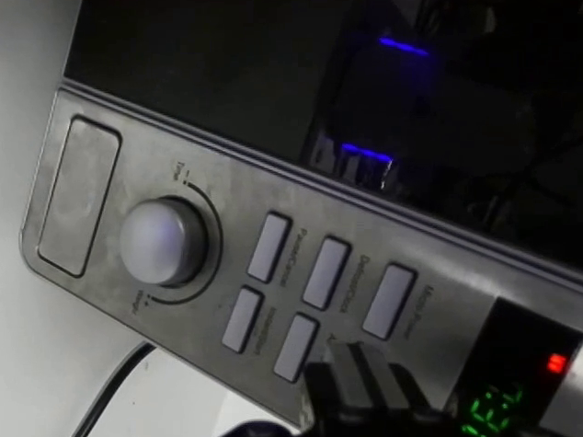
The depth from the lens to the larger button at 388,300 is 19.0 cm.
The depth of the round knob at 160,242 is 21.6 cm.
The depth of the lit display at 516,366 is 17.5 cm.
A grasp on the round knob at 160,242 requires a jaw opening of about 3.1 cm.
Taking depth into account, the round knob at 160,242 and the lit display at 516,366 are 11.8 cm apart.
